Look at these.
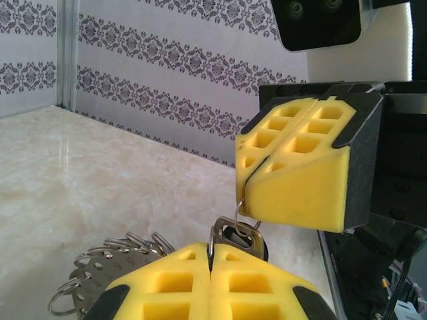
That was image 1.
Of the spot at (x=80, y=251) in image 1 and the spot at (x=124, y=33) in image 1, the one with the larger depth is the spot at (x=124, y=33) in image 1.
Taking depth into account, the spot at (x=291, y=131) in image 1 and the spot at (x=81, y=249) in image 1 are 32 cm apart.
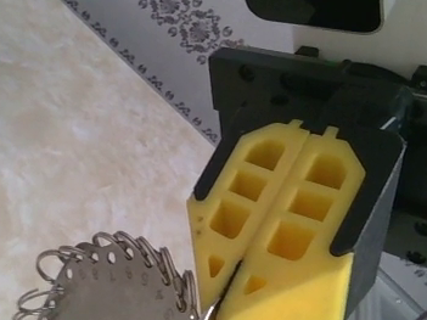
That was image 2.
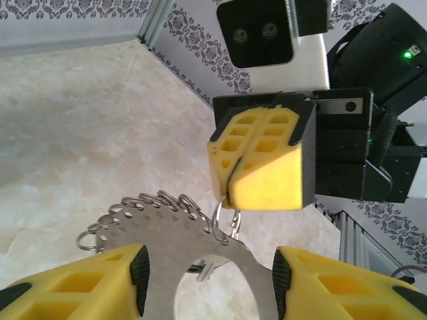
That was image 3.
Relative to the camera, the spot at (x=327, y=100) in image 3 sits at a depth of 16 cm.
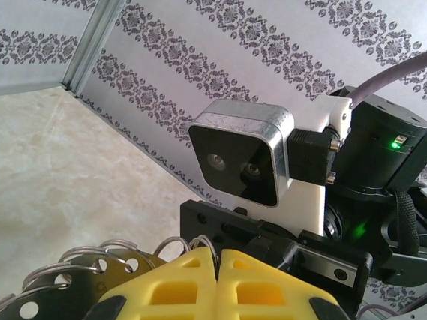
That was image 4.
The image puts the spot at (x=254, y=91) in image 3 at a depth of 19 cm.
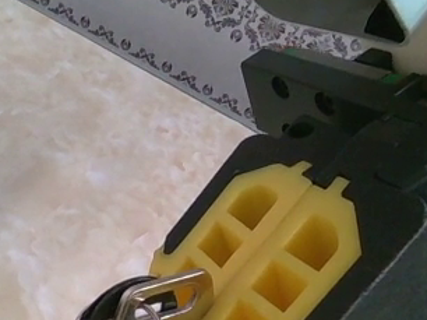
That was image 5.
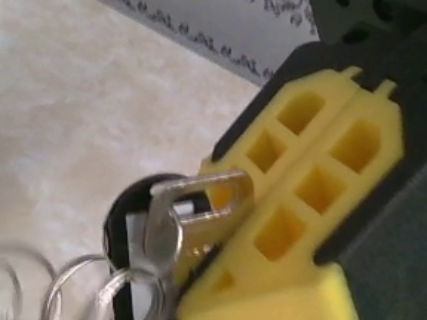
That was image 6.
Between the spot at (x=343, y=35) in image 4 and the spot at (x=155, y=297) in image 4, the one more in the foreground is the spot at (x=155, y=297) in image 4.
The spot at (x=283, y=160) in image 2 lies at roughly 15 cm from the camera.
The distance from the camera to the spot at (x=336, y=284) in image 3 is 7 cm.
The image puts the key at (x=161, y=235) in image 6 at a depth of 11 cm.
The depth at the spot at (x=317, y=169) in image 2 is 14 cm.
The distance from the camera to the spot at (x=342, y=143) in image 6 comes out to 12 cm.
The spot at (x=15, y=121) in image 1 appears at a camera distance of 58 cm.
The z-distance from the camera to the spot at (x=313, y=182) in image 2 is 15 cm.
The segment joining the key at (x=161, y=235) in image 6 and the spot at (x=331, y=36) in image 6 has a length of 8 cm.
